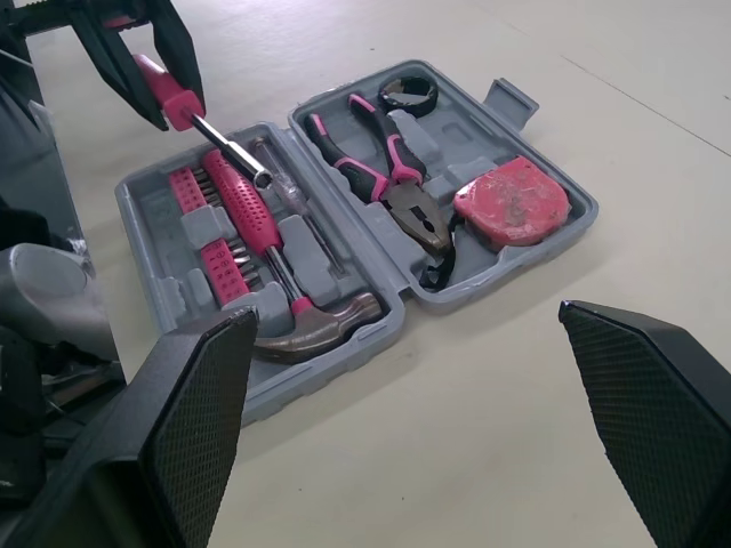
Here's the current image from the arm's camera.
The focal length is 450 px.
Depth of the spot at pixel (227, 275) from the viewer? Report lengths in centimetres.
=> Maybe 25.6 centimetres.
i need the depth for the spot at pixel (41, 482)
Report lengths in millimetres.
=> I'd say 293 millimetres.
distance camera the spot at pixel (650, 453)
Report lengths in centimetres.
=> I'd estimate 7.1 centimetres.
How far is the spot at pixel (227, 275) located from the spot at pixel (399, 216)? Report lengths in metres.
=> 0.106 metres or so.
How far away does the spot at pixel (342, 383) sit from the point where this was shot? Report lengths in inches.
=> Approximately 9.1 inches.
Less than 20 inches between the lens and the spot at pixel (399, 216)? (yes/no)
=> Yes.
